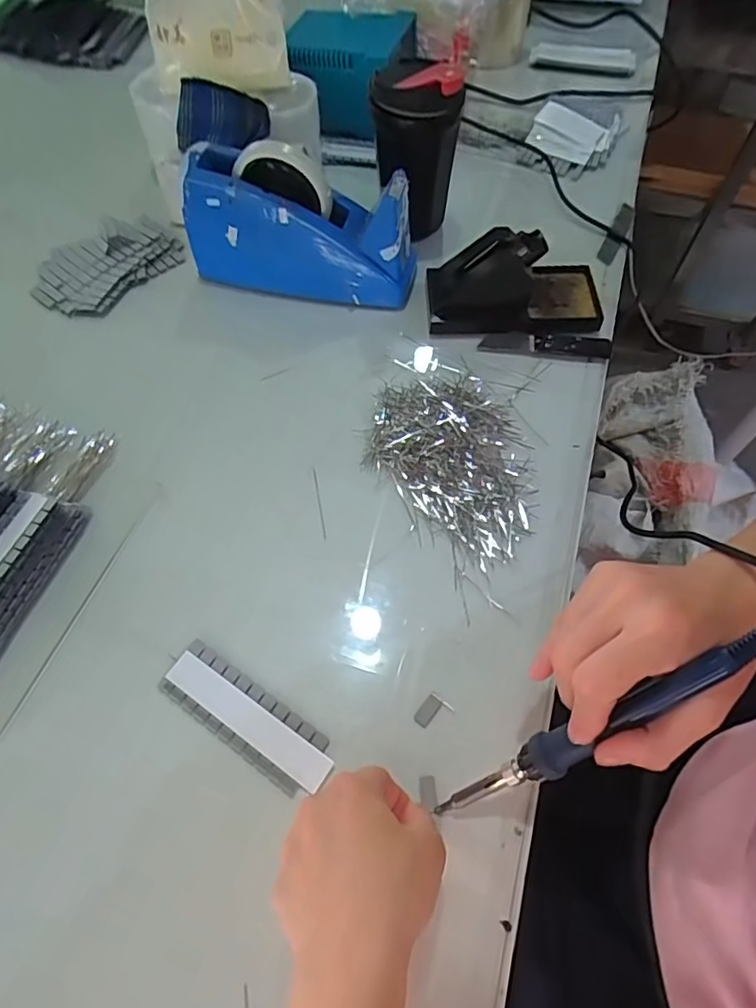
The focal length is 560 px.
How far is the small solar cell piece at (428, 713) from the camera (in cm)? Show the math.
Opposite edges: (438, 697), (417, 725)
True size ~ 2.3 cm
Size in the image = sqrt((438 - 417)**2 + (725 - 697)**2) = 35 px
Depth = focal length * true size / size in the image = 560 * 2.3 / 35 = 36.8 cm
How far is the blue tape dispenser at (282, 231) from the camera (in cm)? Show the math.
Opposite edges: (182, 216), (415, 251)
True size ~ 21.7 cm
Size in the image = sqrt((415 - 182)**2 + (251 - 216)**2) = 236 px
Depth = focal length * true size / size in the image = 560 * 21.7 / 236 = 51.5 cm
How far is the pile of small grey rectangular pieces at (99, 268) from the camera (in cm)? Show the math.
Opposite edges: (43, 307), (161, 226)
True size ~ 14.4 cm
Size in the image = sqrt((161 - 43)**2 + (307 - 226)**2) = 143 px
Depth = focal length * true size / size in the image = 560 * 14.4 / 143 = 56.4 cm
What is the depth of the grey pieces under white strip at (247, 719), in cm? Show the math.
Opposite edges: (174, 663), (325, 780)
True size ~ 12.5 cm
Size in the image = sqrt((325 - 174)**2 + (780 - 663)**2) = 191 px
Depth = focal length * true size / size in the image = 560 * 12.5 / 191 = 36.6 cm
